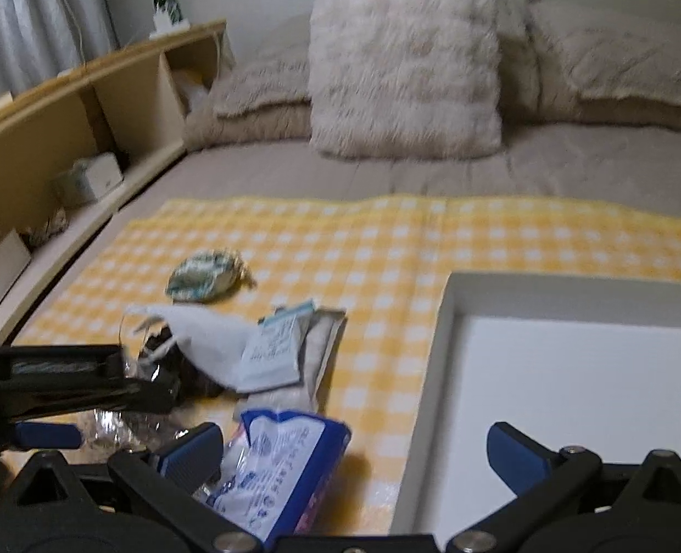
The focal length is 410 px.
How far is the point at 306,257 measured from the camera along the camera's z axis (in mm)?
498

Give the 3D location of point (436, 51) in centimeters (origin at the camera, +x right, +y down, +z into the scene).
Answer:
(15.2, -37.8, 59.2)

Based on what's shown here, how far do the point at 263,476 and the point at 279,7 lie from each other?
47.82 inches

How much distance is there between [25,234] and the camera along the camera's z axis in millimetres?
661

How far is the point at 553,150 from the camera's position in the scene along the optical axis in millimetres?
622

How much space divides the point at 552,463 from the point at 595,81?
840 mm

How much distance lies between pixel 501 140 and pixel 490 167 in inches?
3.04

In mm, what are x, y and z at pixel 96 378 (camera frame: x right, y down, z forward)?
(-108, 41, 153)

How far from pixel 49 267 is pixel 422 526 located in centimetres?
66.5

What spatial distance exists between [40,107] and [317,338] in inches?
24.73

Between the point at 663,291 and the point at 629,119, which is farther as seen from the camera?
the point at 629,119

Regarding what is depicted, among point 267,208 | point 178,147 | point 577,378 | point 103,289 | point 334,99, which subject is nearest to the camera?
point 577,378

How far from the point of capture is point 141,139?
965mm

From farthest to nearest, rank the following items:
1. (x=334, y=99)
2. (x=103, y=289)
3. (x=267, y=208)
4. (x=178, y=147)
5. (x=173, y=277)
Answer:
(x=178, y=147) > (x=334, y=99) > (x=267, y=208) > (x=103, y=289) > (x=173, y=277)

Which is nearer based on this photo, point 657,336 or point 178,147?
point 657,336

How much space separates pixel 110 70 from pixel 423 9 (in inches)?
24.01

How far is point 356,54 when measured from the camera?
645mm

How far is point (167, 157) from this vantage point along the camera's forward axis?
34.28 inches

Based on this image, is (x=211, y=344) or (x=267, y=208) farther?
(x=267, y=208)

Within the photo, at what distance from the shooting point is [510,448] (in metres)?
0.106

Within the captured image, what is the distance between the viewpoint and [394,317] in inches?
15.27

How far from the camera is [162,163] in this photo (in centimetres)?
85.0

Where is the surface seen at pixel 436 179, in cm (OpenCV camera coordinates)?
(14.4, -14.9, 59.7)
